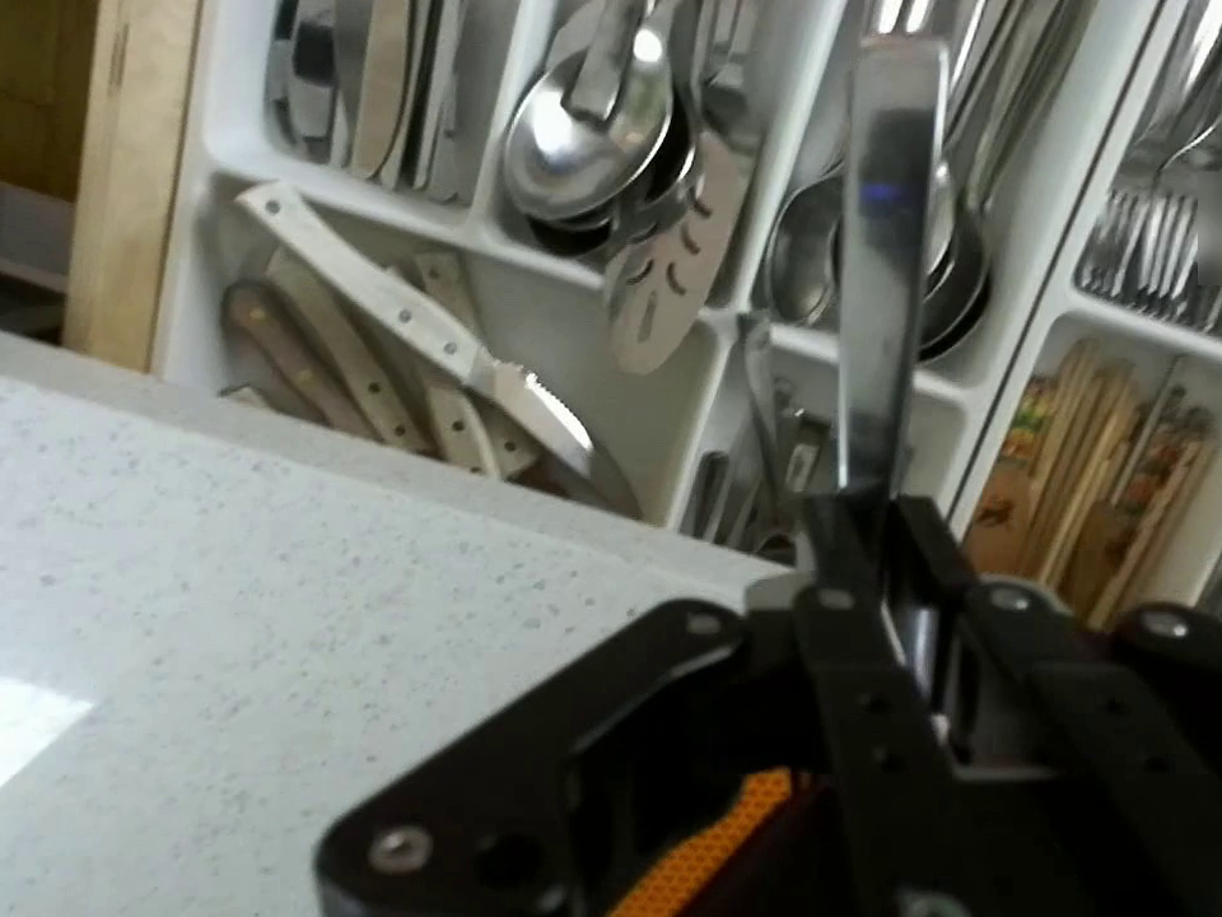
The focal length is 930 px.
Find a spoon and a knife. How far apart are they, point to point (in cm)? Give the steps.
Spoon: at (577, 157), depth ~ 38.8 cm
Knife: at (396, 303), depth ~ 40.9 cm
Offset in the image plane ~ 10.0 cm
Depth offset = 40.9 - 38.8 = 2.1 cm
Distance = sqrt(offset in the image plane**2 + depth offset**2) = sqrt(10.0**2 + 2.1**2) = 10.2 cm
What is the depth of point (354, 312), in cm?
44.0
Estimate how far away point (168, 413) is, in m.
0.32
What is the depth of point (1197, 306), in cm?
42.1
